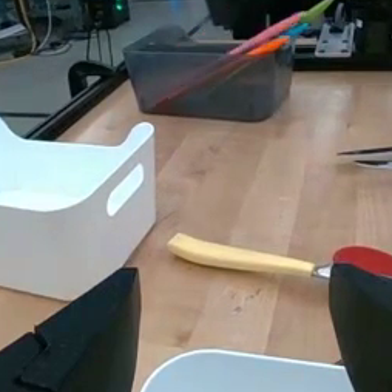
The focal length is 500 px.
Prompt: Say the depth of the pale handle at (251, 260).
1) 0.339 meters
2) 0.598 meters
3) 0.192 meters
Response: 1) 0.339 meters

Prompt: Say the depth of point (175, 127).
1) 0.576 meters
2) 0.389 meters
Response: 1) 0.576 meters

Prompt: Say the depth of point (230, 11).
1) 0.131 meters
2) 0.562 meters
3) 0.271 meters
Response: 2) 0.562 meters

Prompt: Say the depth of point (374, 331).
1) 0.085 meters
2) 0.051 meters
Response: 1) 0.085 meters

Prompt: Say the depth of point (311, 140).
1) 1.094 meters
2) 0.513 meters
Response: 2) 0.513 meters

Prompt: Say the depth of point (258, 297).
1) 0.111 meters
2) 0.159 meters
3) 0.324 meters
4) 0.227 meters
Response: 3) 0.324 meters

